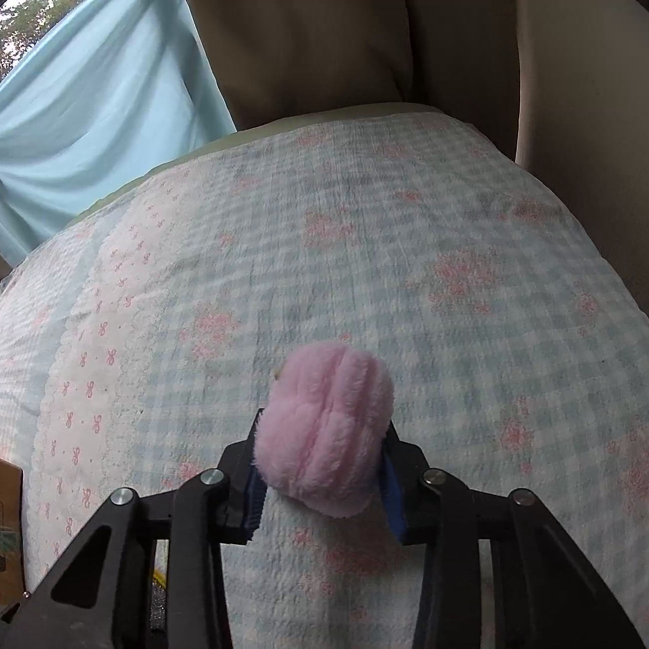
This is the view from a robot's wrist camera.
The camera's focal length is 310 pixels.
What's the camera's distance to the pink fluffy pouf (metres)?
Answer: 0.090
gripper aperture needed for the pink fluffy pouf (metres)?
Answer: 0.039
